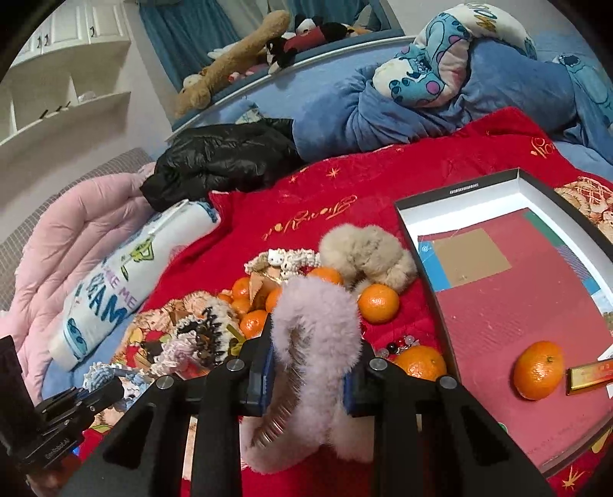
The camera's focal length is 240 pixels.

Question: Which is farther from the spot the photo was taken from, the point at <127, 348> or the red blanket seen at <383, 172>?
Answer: red blanket seen at <383, 172>

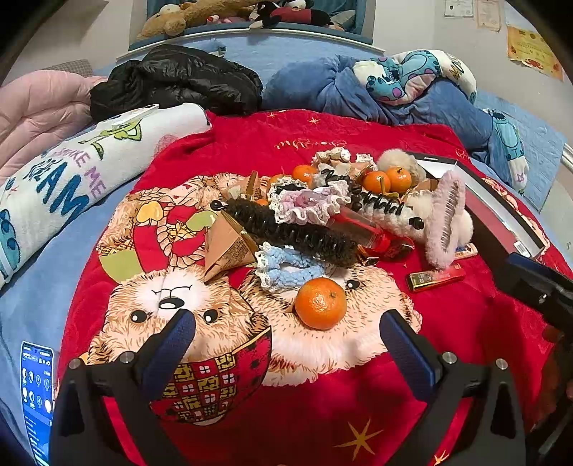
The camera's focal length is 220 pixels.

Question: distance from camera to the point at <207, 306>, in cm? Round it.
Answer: 16

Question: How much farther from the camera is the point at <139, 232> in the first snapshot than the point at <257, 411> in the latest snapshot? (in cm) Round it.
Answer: 55

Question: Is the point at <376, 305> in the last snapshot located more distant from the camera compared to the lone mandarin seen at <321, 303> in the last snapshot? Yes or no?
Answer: yes

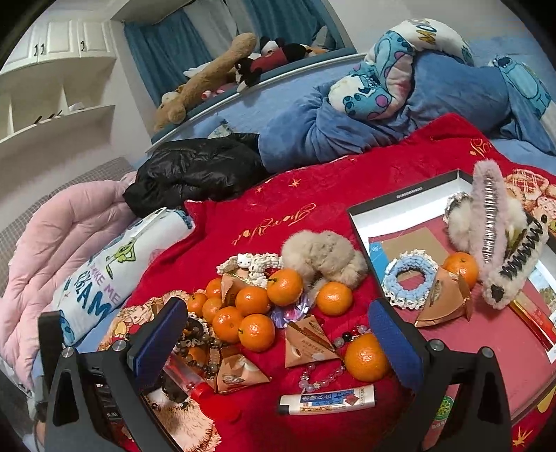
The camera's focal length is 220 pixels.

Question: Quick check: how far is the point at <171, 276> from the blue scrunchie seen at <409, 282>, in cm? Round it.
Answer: 43

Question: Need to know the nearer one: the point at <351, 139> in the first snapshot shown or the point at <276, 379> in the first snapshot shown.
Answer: point at <276, 379> in the first snapshot shown

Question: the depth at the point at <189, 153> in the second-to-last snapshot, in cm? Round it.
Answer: 32

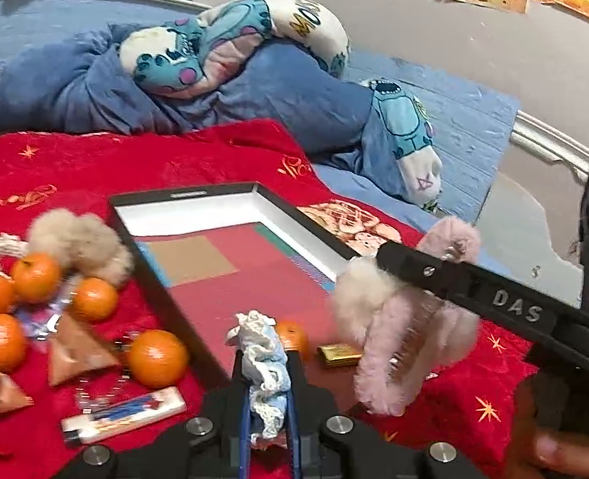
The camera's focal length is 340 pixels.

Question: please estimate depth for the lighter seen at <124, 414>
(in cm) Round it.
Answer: 16

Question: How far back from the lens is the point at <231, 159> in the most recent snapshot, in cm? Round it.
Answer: 59

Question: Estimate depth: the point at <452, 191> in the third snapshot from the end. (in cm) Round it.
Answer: 20

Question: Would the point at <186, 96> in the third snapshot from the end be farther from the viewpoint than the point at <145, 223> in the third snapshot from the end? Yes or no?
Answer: yes

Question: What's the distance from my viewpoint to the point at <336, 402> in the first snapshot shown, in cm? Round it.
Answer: 8

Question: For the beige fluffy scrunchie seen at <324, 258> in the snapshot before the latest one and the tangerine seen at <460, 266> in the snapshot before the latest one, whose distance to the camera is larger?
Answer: beige fluffy scrunchie

